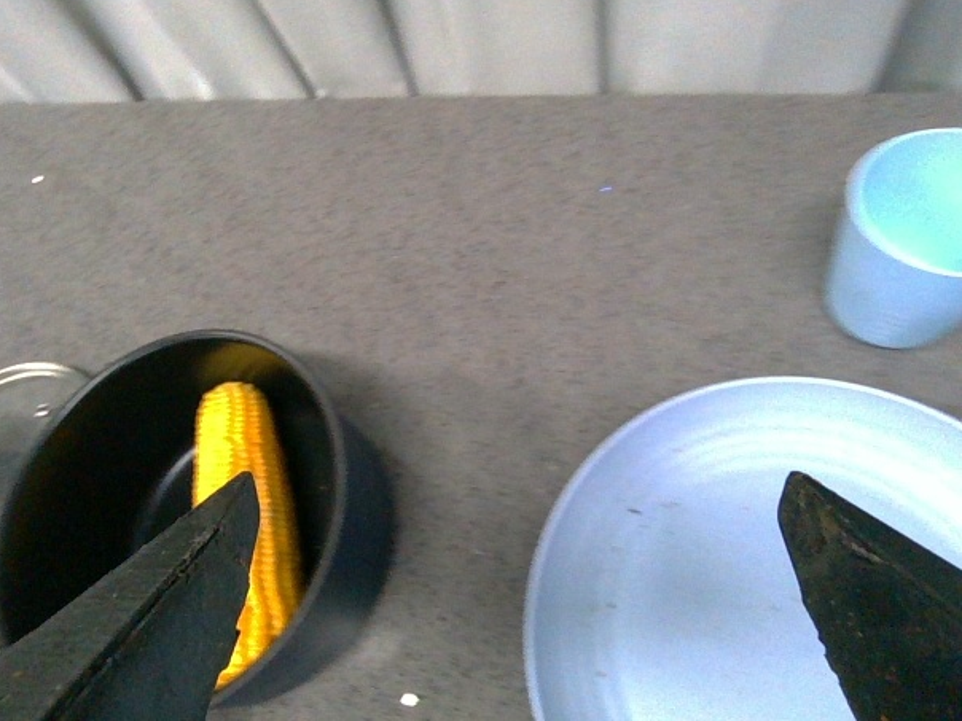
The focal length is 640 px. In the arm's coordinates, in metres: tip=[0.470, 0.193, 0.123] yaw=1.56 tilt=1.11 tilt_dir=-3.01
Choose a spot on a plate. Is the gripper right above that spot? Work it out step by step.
Plate: pixel (666, 613)
Spot straight below the gripper: (600, 653)
Offset right in the image: about 0.030 m
Offset up in the image: about 0.015 m
Image right, in the arm's axes = (cos(yaw), sin(yaw)) = (cos(1.56), sin(1.56)) = (0.011, 1.000)
Image up, in the arm's axes = (-sin(yaw), cos(yaw)) = (-1.000, 0.011)
Move = offset right * image right + offset up * image up = 0.030 * (0.011, 1.000) + 0.015 * (-1.000, 0.011) = (-0.015, 0.030) m
Target = tip + move = (0.470, 0.193) + (-0.015, 0.030) = (0.455, 0.223) m
Distance to move = sqrt((-0.015)^2 + 0.030^2) = 0.034 m
Lined up (within 0.02 m)? 0.034 >= 0.02, so no
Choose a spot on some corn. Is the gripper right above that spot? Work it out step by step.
Corn: pixel (238, 441)
Spot straight below the gripper: (600, 653)
Offset right in the image: about -0.169 m
Offset up in the image: about 0.096 m
Image right, in the arm's axes = (cos(yaw), sin(yaw)) = (cos(1.56), sin(1.56)) = (0.011, 1.000)
Image up, in the arm's axes = (-sin(yaw), cos(yaw)) = (-1.000, 0.011)
Move = offset right * image right + offset up * image up = -0.169 * (0.011, 1.000) + 0.096 * (-1.000, 0.011) = (-0.098, -0.168) m
Target = tip + move = (0.470, 0.193) + (-0.098, -0.168) = (0.372, 0.025) m
Distance to move = sqrt((-0.098)^2 + (-0.168)^2) = 0.194 m
Lined up (within 0.02 m)? 0.194 >= 0.02, so no
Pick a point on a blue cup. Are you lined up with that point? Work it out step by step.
Blue cup: pixel (892, 295)
Spot straight below the gripper: (600, 653)
Offset right in the image: about 0.141 m
Offset up in the image: about 0.131 m
Image right, in the arm's axes = (cos(yaw), sin(yaw)) = (cos(1.56), sin(1.56)) = (0.011, 1.000)
Image up, in the arm's axes = (-sin(yaw), cos(yaw)) = (-1.000, 0.011)
Move = offset right * image right + offset up * image up = 0.141 * (0.011, 1.000) + 0.131 * (-1.000, 0.011) = (-0.129, 0.142) m
Target = tip + move = (0.470, 0.193) + (-0.129, 0.142) = (0.341, 0.335) m
Distance to move = sqrt((-0.129)^2 + 0.142^2) = 0.192 m
Lined up (within 0.02 m)? 0.192 >= 0.02, so no
